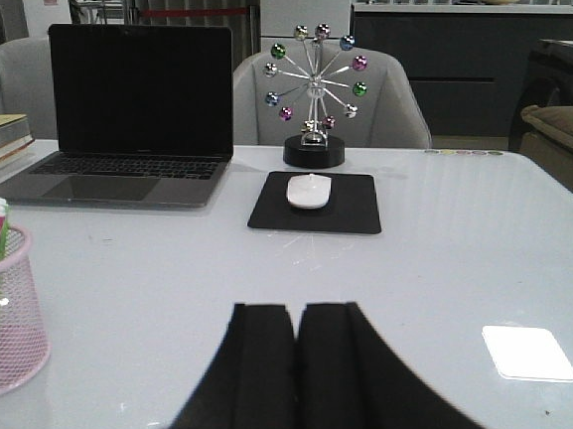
Query: Compare the depth of pixel 394,160 and pixel 212,367; which is closer to the camera?
Result: pixel 212,367
Query: Is the gap between the camera and pixel 292,85 smaller than 600 mm? Return a boolean.
Result: false
Query: How far from pixel 394,160 is pixel 292,85, in mm? Just the number.
Result: 337
Query: Looking at this photo, what's the depth of pixel 1,364, in mm? Just the number.
Result: 344
